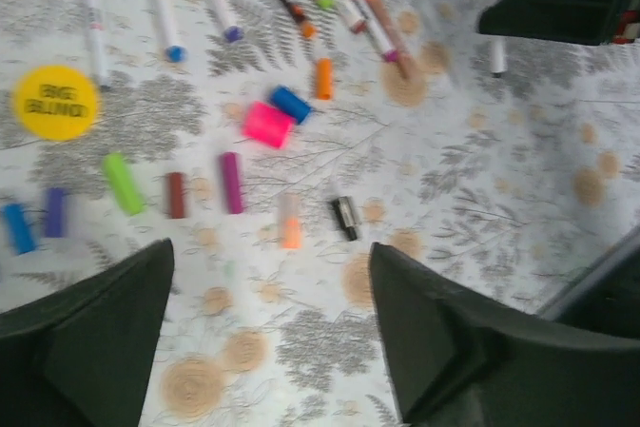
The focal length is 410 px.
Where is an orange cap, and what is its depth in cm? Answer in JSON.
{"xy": [323, 65], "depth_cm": 31.7}
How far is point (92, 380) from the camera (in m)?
0.085
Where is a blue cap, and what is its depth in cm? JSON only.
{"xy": [175, 51], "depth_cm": 28.4}
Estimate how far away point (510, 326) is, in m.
0.073
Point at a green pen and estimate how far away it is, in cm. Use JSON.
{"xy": [116, 169], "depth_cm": 26.1}
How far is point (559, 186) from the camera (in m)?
0.385
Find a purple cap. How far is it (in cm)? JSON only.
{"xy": [228, 160], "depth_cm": 28.1}
